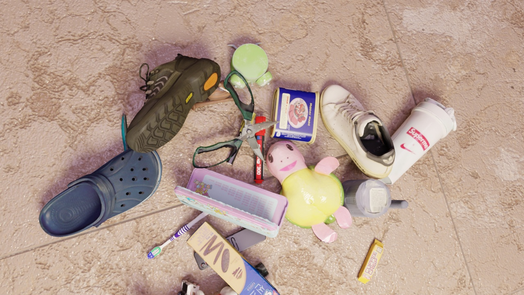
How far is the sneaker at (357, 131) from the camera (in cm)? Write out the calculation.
Opposite edges: (323, 89), (391, 170)
True size across the line of sight ≈ 22.3 cm
Size in the image = sqrt((391 - 323)^2 + (170 - 89)^2) = 106 px
Focal length ≈ 380 px
Distance = focal length * true size / size in the image = 380 * 22.3 / 106 = 79.9 cm
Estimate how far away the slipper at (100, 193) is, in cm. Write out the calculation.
Opposite edges: (43, 229), (161, 160)
True size across the line of sight ≈ 25.9 cm
Size in the image = sqrt((161 - 43)^2 + (229 - 160)^2) = 137 px
Distance = focal length * true size / size in the image = 380 * 25.9 / 137 = 71.8 cm
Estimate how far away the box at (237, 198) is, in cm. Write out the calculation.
Opposite edges: (175, 187), (280, 226)
True size across the line of sight ≈ 21.8 cm
Size in the image = sqrt((280 - 175)^2 + (226 - 187)^2) = 112 px
Distance = focal length * true size / size in the image = 380 * 21.8 / 112 = 74.0 cm
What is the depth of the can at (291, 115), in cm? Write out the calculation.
Opposite edges: (297, 90), (290, 140)
True size across the line of sight ≈ 11.1 cm
Size in the image = sqrt((297 - 290)^2 + (140 - 90)^2) = 50 px
Distance = focal length * true size / size in the image = 380 * 11.1 / 50 = 84.4 cm
